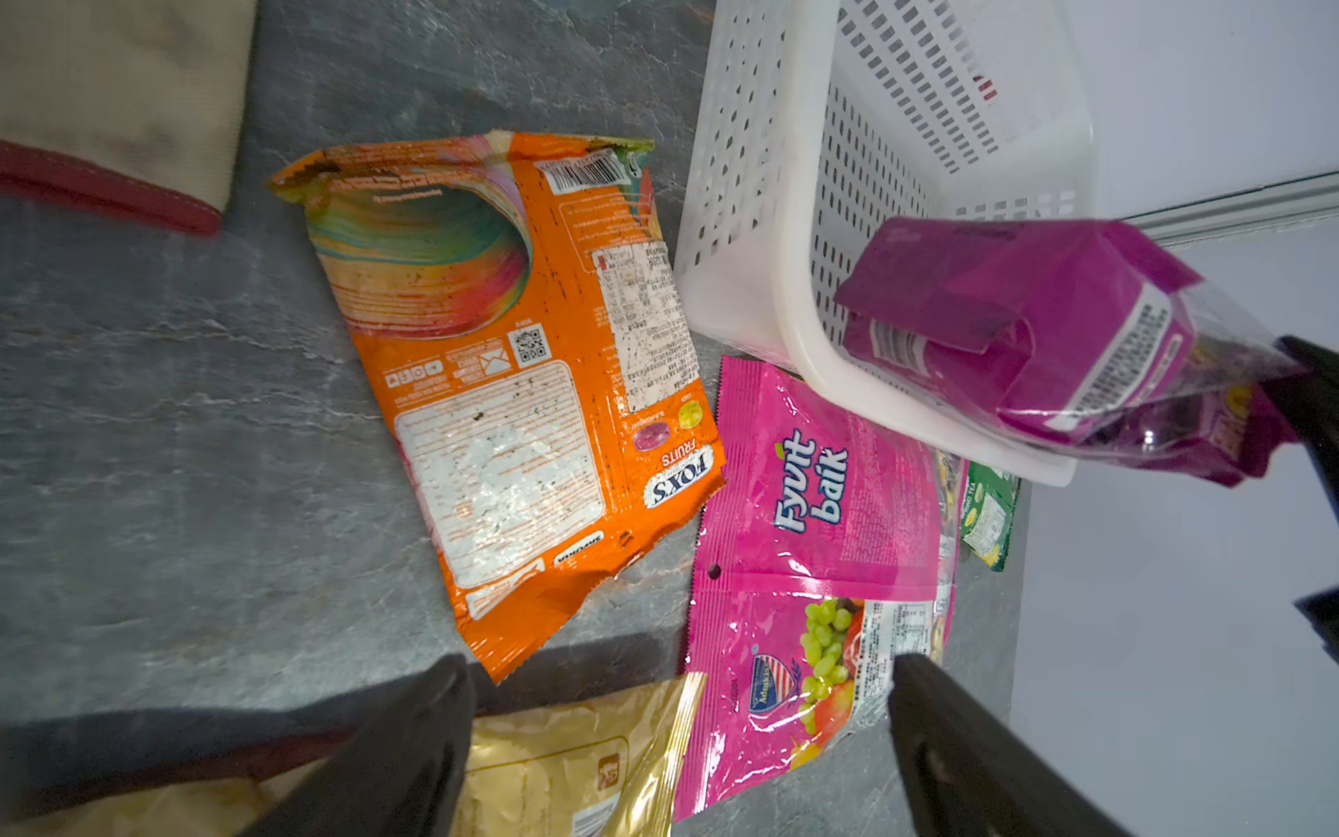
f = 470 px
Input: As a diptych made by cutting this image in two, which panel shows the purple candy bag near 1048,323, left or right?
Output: right
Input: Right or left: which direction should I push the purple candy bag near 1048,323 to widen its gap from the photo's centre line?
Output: right
